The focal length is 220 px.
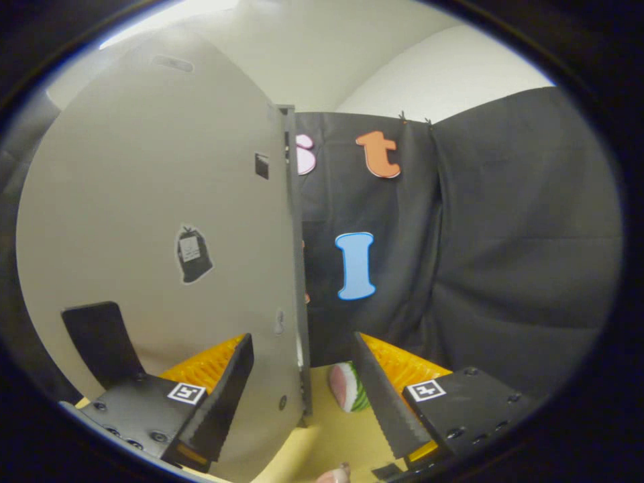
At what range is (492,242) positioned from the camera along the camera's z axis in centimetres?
61.4

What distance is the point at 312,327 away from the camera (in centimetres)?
83.7

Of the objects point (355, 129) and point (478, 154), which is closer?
point (478, 154)

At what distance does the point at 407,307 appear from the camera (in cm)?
86.1

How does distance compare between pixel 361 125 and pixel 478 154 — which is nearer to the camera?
pixel 478 154

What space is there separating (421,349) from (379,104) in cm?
172.6

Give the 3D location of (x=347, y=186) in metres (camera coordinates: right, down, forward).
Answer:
(0.099, -0.246, 0.824)

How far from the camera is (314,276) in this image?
0.830 metres

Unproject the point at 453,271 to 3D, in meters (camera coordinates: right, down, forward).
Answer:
(0.536, 0.132, 0.775)

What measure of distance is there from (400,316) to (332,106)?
212.4 centimetres

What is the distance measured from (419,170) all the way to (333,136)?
1.295 ft

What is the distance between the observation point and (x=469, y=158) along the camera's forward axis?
2.261ft

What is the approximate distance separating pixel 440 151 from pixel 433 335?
96.0 centimetres

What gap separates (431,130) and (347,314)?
106.5cm

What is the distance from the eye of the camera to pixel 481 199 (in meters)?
0.660

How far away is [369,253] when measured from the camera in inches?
33.13

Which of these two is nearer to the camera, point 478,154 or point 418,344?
point 478,154

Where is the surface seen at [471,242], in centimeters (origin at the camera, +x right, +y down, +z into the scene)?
(57.6, -0.3, 70.3)

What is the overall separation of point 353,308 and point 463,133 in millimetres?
988

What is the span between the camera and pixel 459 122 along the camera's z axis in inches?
27.37

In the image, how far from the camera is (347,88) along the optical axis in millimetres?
1493
